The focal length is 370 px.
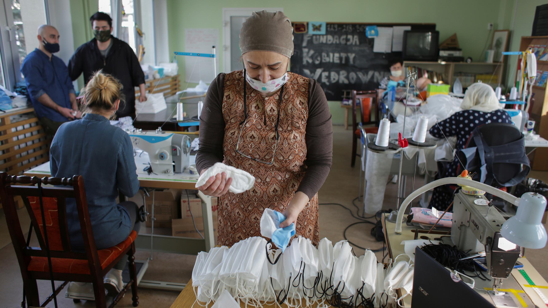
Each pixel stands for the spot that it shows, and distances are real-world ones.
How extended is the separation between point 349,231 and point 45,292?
212cm

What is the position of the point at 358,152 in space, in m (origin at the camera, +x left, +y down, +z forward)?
(-1.17, -0.01, 5.17)

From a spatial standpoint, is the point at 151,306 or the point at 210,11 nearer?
the point at 151,306

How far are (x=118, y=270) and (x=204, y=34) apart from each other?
554 centimetres

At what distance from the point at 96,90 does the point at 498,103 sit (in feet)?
8.76

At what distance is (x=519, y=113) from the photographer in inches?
119

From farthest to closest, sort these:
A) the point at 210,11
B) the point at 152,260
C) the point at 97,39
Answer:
the point at 210,11 > the point at 97,39 > the point at 152,260

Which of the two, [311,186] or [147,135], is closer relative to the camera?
[311,186]

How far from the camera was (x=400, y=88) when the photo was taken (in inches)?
185

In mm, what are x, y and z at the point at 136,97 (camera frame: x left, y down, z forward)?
(1855, -769, 5039)

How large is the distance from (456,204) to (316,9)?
573 cm

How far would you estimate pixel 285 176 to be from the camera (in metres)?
1.29

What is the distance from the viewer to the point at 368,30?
636 cm

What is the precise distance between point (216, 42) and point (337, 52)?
2184mm

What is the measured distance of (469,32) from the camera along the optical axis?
20.6 feet

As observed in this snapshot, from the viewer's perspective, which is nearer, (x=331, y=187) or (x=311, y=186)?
(x=311, y=186)

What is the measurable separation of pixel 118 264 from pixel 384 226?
145 cm

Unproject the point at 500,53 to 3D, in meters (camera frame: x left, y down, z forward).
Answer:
(-3.57, -1.59, 5.89)

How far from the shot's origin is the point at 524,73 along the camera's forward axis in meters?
3.51

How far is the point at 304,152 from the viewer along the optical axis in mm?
1272

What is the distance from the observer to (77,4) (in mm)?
4062

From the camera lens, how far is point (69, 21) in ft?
13.2

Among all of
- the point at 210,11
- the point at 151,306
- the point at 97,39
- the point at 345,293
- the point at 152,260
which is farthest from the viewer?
the point at 210,11
